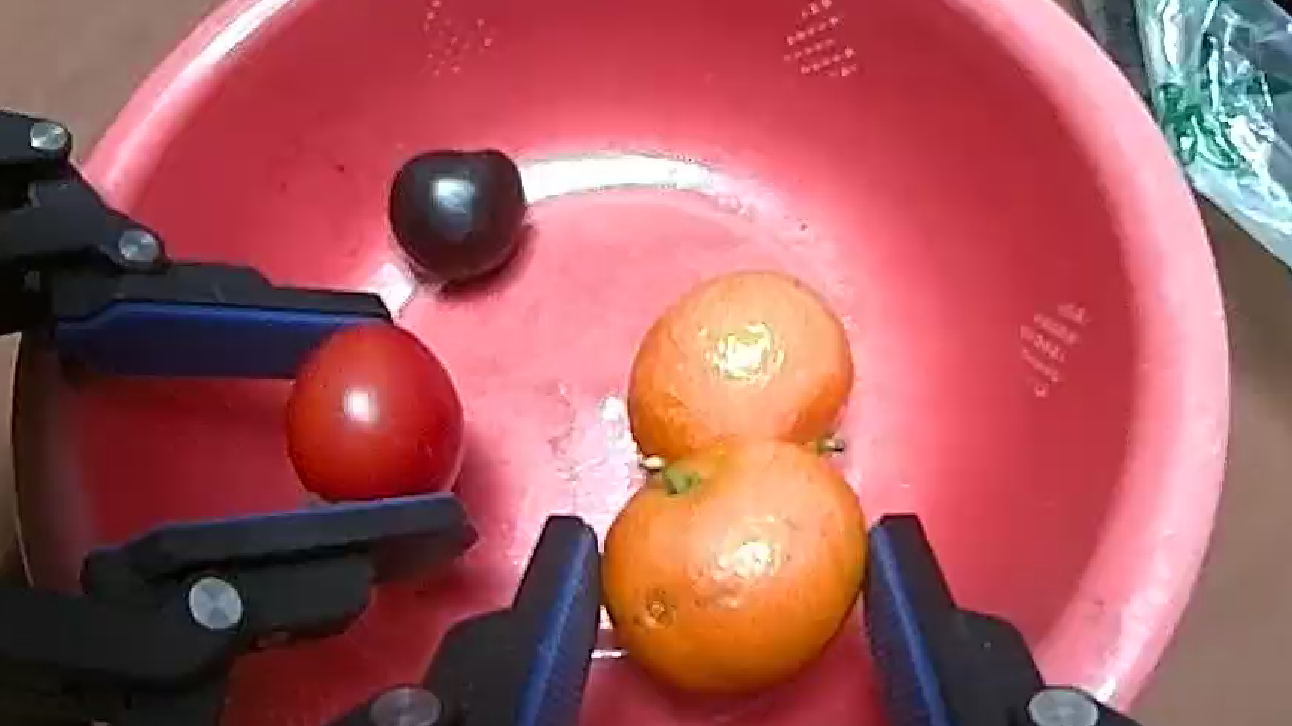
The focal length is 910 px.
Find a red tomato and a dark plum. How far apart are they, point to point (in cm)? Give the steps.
Red tomato: pixel (372, 414), depth ≈ 12.9 cm
Dark plum: pixel (459, 210), depth ≈ 17.3 cm
Offset across the image ≈ 3.5 cm
Depth offset = 17.3 - 12.9 = 4.4 cm
Straight-line distance = √(offset across the image² + depth offset²) = √(3.5² + 4.4²) = 5.6 cm
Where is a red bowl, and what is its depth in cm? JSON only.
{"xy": [1024, 84], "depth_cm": 15.0}
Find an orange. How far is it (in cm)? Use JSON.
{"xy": [734, 567], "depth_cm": 10.8}
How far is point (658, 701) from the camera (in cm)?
14.4
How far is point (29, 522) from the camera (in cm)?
10.6
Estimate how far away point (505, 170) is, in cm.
18.1
